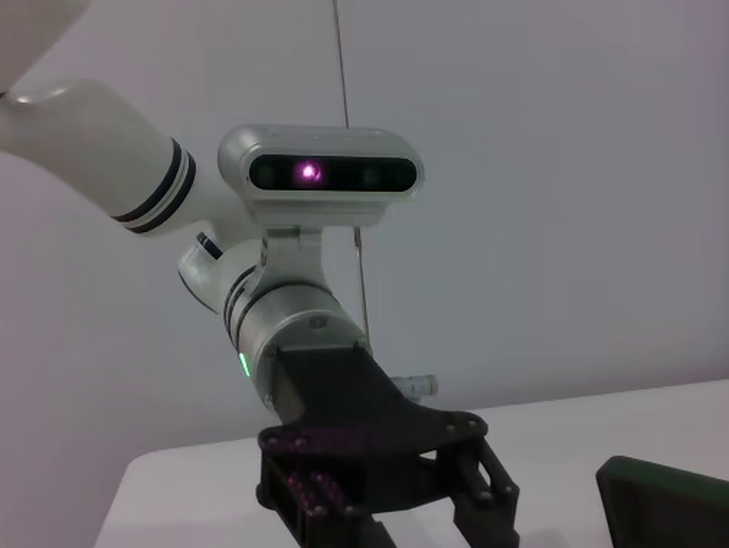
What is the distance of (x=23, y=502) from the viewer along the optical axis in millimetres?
809

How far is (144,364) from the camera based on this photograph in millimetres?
798

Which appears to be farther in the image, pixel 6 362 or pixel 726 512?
pixel 6 362

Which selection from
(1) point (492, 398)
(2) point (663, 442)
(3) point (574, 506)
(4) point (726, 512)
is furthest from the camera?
(1) point (492, 398)

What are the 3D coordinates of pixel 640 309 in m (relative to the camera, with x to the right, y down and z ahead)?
(0.262, 0.034, 0.840)

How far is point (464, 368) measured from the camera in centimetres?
83.1

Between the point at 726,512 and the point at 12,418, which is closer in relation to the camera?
the point at 726,512

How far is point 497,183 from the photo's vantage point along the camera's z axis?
796 mm

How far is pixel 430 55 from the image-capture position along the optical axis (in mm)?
765

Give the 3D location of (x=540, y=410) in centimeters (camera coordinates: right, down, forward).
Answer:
(16.3, 12.6, 80.9)

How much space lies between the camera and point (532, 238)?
2.660 ft

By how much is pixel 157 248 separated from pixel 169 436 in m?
0.178

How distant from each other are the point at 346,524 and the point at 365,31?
52.3cm

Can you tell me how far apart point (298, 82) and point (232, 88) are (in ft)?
0.187

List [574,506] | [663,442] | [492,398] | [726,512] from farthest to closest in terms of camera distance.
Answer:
[492,398] > [663,442] > [574,506] > [726,512]

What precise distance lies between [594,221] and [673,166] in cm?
8.6

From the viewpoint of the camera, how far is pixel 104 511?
819 millimetres

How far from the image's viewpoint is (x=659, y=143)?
2.649 ft

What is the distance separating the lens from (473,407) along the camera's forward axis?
0.841 m

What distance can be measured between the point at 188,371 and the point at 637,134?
463 millimetres

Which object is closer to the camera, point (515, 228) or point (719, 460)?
point (719, 460)

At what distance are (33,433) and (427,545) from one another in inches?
16.36

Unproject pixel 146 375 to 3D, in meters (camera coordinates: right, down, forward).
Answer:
(-0.202, 0.094, 0.800)
